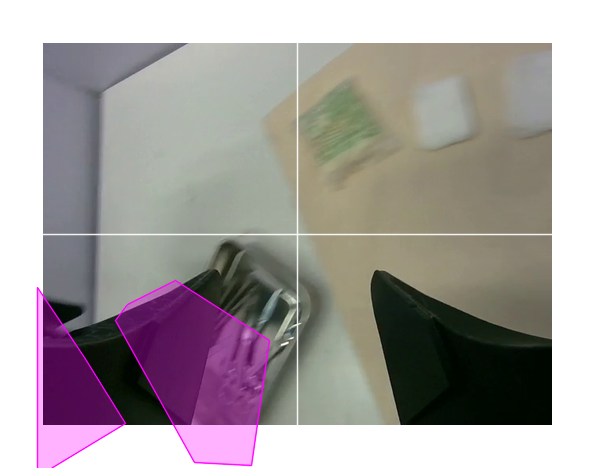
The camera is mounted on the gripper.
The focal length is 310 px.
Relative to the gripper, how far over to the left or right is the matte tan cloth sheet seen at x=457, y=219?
Approximately 15.9 centimeters right.
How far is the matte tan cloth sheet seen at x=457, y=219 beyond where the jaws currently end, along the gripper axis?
About 12.3 centimeters.
